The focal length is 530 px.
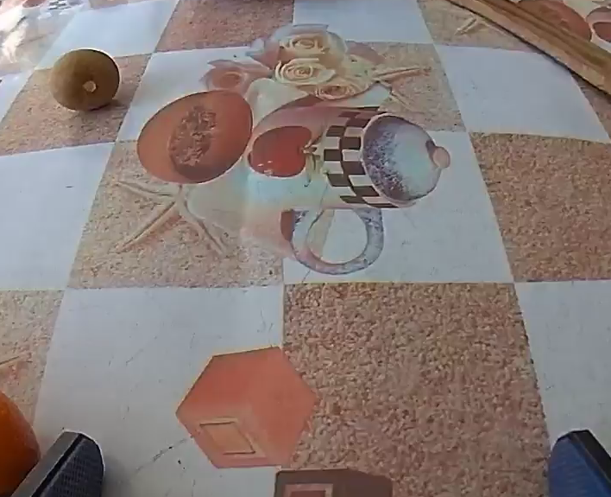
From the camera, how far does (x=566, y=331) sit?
0.418 feet

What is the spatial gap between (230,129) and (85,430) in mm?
112

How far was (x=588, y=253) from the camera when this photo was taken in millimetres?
144

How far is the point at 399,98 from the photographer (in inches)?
7.60

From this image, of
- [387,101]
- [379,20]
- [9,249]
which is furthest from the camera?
[379,20]

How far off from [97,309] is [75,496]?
5.6 cm

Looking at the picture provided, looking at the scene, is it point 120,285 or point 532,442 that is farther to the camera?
point 120,285

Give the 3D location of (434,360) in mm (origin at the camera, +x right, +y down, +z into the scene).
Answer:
(31, 27, 124)

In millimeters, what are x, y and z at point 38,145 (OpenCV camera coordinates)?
(-103, -41, 185)

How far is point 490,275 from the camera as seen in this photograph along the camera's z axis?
14.0 centimetres

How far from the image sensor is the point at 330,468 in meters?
0.108

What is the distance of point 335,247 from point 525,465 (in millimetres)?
76

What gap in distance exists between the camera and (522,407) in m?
0.115

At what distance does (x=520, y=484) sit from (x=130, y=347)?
10.0 centimetres

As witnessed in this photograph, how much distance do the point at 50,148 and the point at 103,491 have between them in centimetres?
13.1

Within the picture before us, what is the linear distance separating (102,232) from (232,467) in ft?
0.273

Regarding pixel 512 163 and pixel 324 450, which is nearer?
pixel 324 450

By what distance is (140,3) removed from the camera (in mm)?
264

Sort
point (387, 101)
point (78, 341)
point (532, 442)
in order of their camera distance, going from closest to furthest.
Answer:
point (532, 442)
point (78, 341)
point (387, 101)

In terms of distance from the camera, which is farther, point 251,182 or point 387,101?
point 387,101

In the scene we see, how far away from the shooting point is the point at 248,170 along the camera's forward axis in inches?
6.65

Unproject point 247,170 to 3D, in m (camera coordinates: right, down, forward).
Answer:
(-0.019, -0.025, 0.169)

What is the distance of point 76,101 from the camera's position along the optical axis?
185 mm
